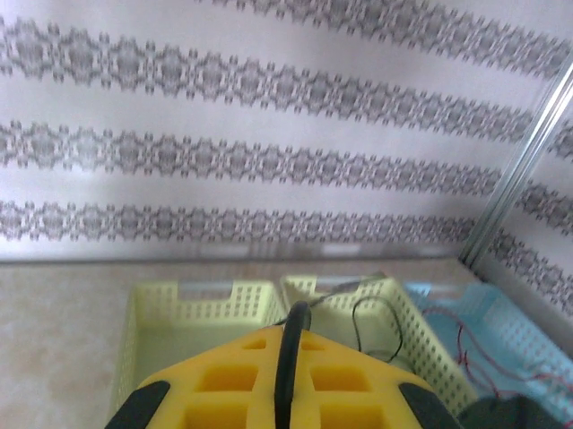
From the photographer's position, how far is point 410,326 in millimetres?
558

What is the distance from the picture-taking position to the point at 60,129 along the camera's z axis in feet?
1.69

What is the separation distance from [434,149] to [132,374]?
2.204 ft

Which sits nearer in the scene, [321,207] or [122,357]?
[122,357]

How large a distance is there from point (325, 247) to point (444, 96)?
1.261 ft

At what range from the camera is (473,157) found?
2.531 ft

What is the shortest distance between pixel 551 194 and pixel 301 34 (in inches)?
24.58

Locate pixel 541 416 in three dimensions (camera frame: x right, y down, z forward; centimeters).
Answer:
(16.8, 13.3, 23.3)

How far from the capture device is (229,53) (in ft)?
1.74

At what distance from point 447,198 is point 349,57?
41.8 centimetres

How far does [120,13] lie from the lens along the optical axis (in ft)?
1.53

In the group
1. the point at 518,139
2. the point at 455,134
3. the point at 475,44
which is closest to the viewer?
the point at 475,44

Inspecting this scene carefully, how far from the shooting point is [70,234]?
1.966 feet

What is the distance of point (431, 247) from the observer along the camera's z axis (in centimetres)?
88.8

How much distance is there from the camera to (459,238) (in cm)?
89.9

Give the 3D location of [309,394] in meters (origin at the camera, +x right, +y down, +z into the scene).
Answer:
(0.004, 0.031, 0.061)

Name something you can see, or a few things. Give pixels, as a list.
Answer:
- black cable (294,317)

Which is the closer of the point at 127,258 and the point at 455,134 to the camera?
the point at 127,258
